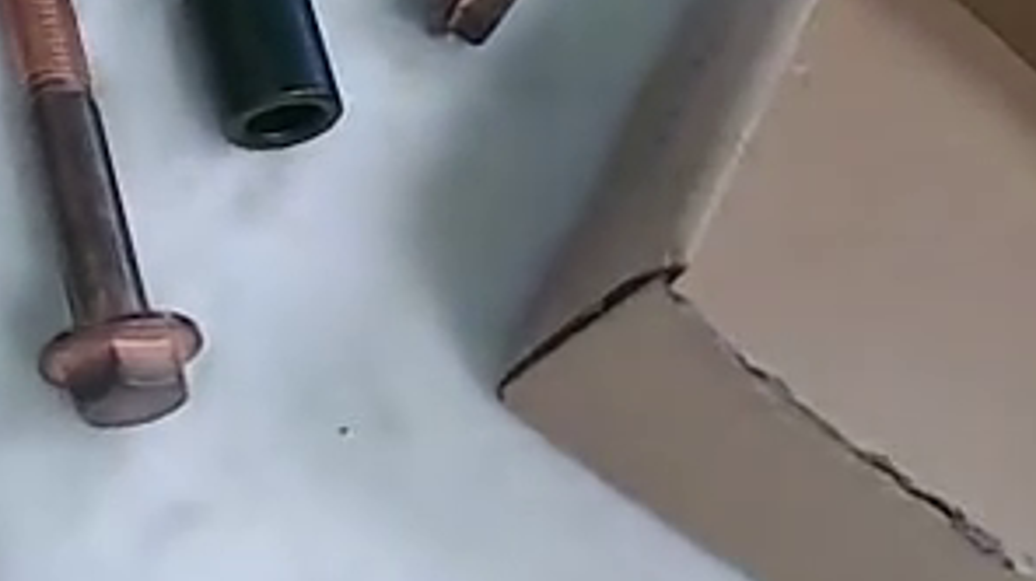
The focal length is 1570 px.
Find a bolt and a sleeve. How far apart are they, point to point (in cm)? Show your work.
Bolt: pixel (85, 169), depth ≈ 20.7 cm
Sleeve: pixel (253, 15), depth ≈ 22.0 cm
Gap across the image ≈ 3.0 cm
Depth gap = 22.0 − 20.7 = 1.3 cm
Distance = √(gap across the image² + depth gap²) = √(3.0² + 1.3²) = 3.3 cm
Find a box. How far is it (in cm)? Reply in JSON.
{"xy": [1020, 306], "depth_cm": 31.4}
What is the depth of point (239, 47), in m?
0.220
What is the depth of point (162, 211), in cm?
22.1
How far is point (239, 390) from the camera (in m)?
0.219
